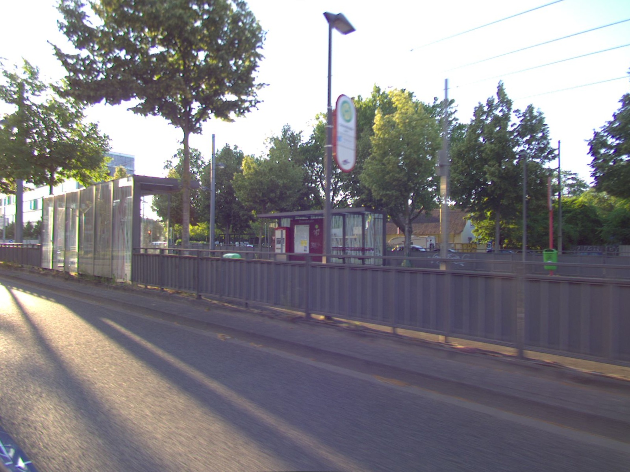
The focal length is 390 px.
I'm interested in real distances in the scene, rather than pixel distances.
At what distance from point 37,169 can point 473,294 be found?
17.5m

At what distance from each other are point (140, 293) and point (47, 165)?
33.4ft

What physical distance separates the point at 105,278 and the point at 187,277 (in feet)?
12.5

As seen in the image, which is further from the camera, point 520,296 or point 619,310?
point 520,296

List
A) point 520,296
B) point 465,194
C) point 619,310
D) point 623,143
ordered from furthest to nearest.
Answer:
point 465,194
point 623,143
point 520,296
point 619,310

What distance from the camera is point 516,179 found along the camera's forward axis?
25.6 metres

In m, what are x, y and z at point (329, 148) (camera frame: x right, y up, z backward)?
(0.21, 1.24, -5.72)

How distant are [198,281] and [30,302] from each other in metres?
4.92

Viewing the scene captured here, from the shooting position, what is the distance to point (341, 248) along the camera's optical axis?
2054 cm

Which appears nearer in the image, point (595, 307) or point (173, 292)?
point (595, 307)

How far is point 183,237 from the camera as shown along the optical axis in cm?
893

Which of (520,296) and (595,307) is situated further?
(520,296)

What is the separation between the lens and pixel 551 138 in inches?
962

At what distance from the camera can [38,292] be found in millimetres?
11016

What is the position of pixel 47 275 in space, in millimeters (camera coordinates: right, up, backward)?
(-9066, -1295, -13031)

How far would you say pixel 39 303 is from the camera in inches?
355

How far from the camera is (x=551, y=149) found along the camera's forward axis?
24.9 m

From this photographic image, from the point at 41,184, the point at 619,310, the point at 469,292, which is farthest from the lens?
the point at 41,184

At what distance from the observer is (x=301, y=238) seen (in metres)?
22.2

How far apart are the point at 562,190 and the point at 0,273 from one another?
108 ft

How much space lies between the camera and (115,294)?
9310 mm

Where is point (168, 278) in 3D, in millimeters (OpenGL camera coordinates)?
(-3127, -874, -8278)

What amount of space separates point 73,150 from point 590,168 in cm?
2616
